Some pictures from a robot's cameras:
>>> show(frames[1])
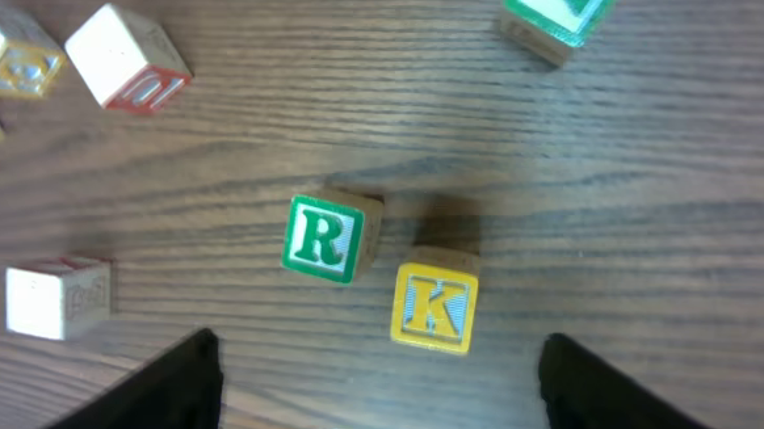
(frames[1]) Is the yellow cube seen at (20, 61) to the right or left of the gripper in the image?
left
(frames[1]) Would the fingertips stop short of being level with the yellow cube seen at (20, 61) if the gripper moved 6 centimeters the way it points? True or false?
true
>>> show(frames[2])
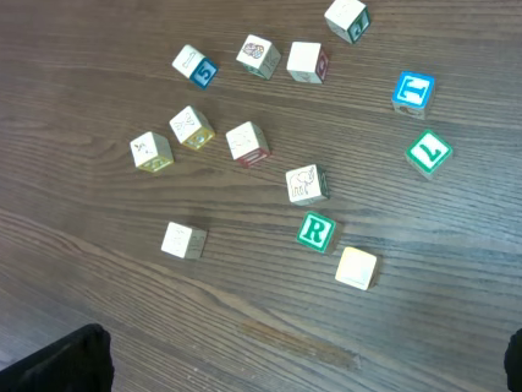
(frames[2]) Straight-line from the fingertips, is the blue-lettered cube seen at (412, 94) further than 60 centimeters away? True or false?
false
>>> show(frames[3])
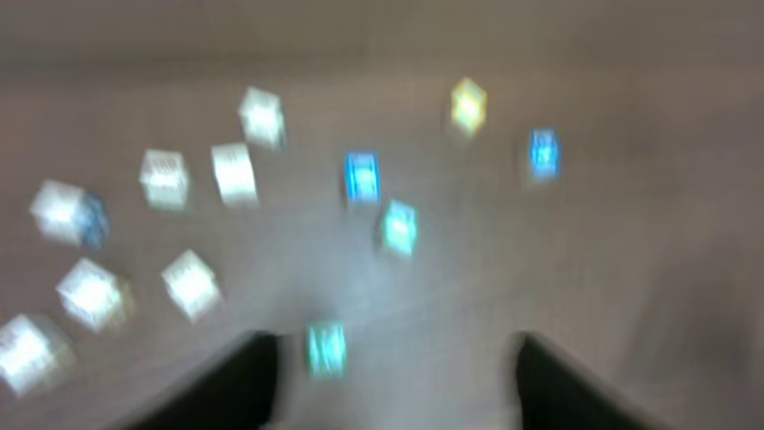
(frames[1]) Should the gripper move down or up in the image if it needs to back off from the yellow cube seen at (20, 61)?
down
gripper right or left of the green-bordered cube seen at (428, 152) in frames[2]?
left
